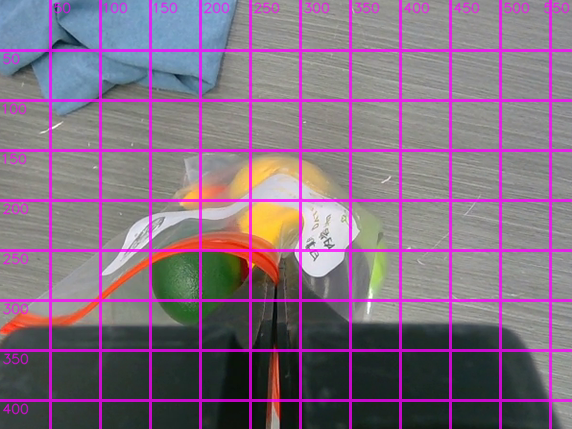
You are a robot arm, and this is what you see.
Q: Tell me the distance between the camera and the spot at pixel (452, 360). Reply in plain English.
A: Roughly 3.2cm.
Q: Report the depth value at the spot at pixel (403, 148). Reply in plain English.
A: Maybe 38.9cm.
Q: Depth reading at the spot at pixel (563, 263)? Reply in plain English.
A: Around 38.1cm.
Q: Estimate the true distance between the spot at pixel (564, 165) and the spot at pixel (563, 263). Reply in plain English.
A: roughly 10.3cm
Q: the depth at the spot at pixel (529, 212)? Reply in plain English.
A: Its depth is about 38.6cm.
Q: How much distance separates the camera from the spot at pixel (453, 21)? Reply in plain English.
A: 41.2cm or so.
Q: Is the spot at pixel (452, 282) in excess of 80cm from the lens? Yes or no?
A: No
